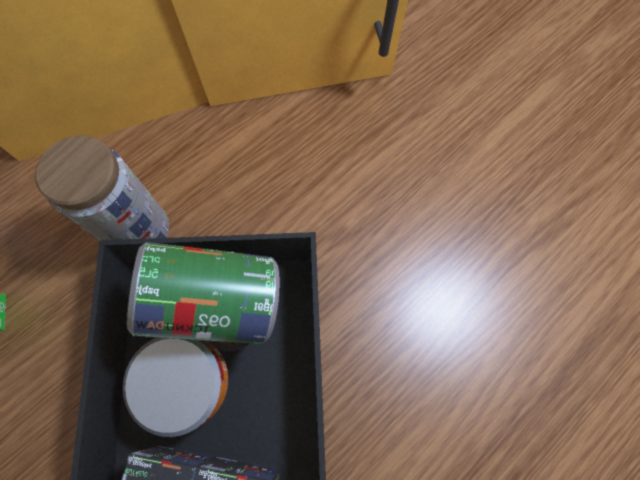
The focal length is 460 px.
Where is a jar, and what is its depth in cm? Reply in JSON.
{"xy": [98, 191], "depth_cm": 36.6}
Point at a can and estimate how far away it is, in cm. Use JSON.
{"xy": [175, 385], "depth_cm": 39.3}
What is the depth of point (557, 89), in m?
0.572
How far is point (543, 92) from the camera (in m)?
0.571
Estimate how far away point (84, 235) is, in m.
0.507
